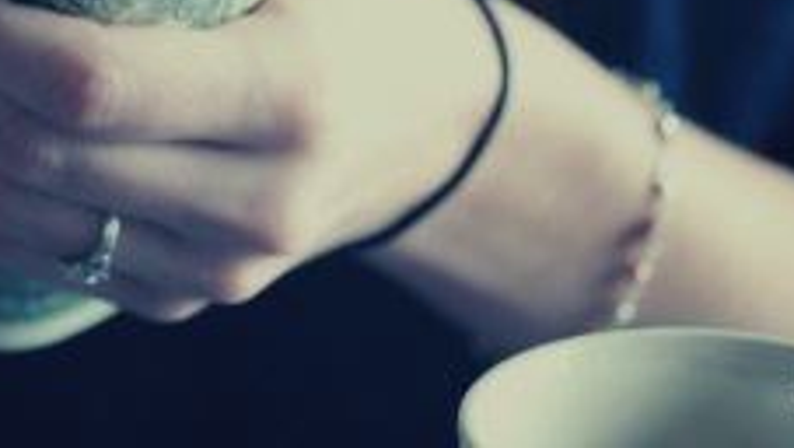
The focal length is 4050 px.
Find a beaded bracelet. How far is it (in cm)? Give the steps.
Pixel: (652, 215)
Edge pixels: (627, 323), (659, 85)
Span in pixels = √((659 − 627)² + (323 − 85)²) = 240 px
Actual span ≈ 4.6 cm
Depth = focal length × actual span ÷ span in pixels = 4050 × 4.6 ÷ 240 = 77.6 cm
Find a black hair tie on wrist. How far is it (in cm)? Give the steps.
Pixel: (470, 152)
Edge pixels: (383, 246), (505, 33)
Span in pixels = √((505 − 383)² + (246 − 33)²) = 245 px
Actual span ≈ 4.6 cm
Depth = focal length × actual span ÷ span in pixels = 4050 × 4.6 ÷ 245 = 76.0 cm
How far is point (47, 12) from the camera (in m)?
0.700
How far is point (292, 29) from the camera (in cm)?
71.6
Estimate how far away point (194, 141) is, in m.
0.717
